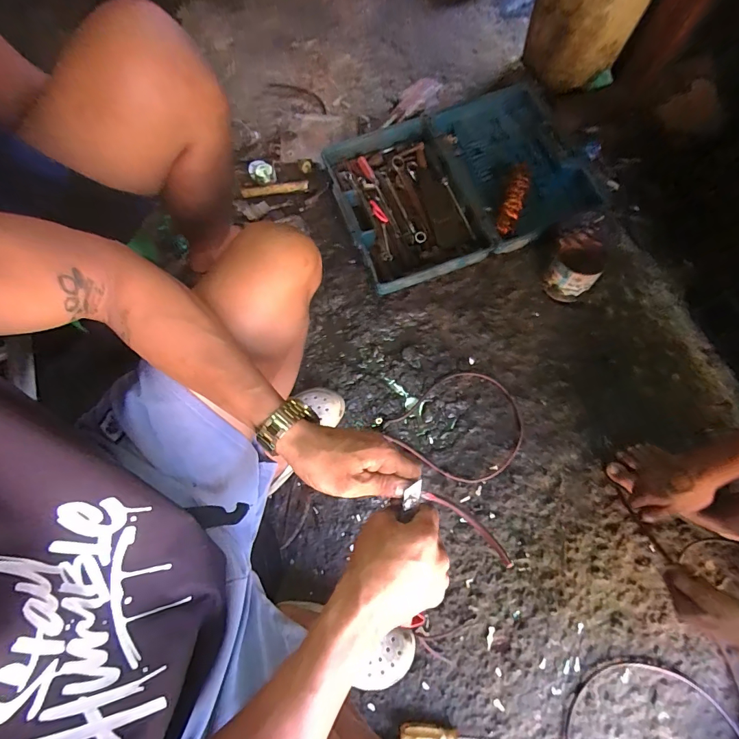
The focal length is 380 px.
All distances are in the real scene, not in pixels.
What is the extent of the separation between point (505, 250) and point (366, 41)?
0.815 meters

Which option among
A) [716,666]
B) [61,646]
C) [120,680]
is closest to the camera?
[61,646]

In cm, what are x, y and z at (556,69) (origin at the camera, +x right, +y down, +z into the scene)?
(49.0, -78.7, 100.3)

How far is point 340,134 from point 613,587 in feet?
3.924

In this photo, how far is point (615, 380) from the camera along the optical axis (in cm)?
85.4

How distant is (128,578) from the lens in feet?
0.997

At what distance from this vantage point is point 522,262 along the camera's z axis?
91.8cm

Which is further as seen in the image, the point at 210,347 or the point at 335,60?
the point at 335,60

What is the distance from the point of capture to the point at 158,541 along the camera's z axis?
1.064 ft

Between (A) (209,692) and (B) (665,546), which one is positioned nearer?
(A) (209,692)

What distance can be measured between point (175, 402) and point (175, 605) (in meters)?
0.201

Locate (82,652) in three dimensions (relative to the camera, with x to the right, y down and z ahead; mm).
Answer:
(-194, 191, 258)

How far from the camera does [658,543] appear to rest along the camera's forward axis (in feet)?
2.374

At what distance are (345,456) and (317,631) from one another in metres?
0.143

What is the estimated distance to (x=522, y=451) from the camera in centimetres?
78.7

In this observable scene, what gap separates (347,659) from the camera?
312 millimetres

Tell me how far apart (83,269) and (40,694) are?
291 mm

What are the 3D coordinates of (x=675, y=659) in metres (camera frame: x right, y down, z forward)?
(0.538, 0.509, 0.672)

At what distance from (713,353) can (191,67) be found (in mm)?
1073

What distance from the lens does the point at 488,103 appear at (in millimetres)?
976

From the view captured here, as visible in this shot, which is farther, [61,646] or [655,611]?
[655,611]

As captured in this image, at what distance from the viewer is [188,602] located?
341mm

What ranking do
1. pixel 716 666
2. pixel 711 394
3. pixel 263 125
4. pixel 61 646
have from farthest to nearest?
pixel 263 125 > pixel 711 394 > pixel 716 666 > pixel 61 646
